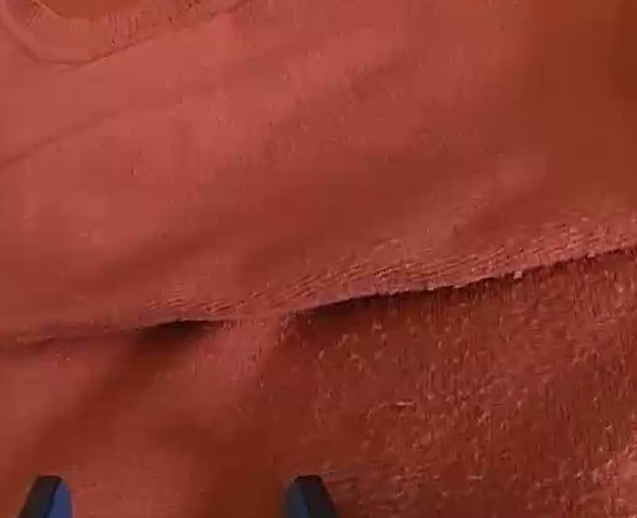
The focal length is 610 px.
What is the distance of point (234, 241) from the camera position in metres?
0.165

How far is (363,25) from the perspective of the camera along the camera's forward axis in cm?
20.5

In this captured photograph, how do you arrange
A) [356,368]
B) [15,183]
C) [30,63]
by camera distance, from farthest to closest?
[30,63] > [15,183] > [356,368]

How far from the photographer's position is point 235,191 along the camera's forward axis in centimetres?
17.8

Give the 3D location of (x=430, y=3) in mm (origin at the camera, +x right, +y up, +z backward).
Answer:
(42, 88, -197)

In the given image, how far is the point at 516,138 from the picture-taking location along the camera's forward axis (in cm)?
14.7

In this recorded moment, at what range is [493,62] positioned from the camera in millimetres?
170

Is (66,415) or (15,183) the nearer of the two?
(66,415)

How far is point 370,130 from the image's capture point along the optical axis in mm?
174

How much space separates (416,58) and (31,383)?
157 millimetres

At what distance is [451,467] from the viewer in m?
0.113

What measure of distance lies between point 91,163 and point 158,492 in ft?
0.396

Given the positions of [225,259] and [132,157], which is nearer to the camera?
[225,259]

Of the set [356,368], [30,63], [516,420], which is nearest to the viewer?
[516,420]

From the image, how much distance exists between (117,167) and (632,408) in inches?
6.72

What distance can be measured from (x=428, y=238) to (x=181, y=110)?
113 mm

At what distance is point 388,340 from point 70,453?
0.090 m

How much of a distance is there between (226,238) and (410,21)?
0.330ft

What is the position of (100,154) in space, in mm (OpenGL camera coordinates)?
(-76, 39, -205)

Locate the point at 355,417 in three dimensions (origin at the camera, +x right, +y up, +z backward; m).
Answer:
(0.009, -0.034, -0.129)

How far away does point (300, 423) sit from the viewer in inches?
5.26

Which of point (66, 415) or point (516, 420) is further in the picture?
point (66, 415)

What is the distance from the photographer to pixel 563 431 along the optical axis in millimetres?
106
